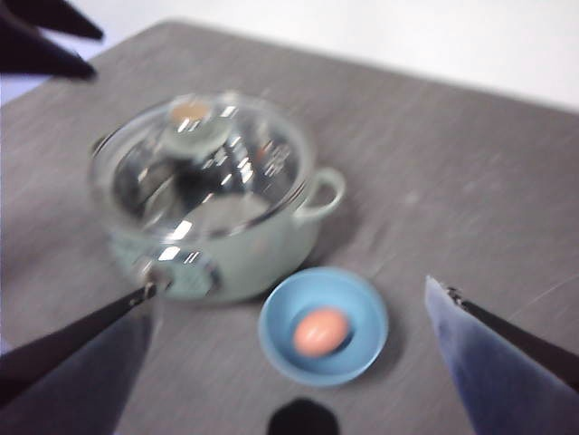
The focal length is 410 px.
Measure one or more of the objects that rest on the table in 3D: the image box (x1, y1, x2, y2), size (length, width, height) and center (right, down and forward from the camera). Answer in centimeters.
1. blue bowl: [259, 267, 388, 386], [12.2, 11.1, 5.3], [3.3, 11.5, 41.5] cm

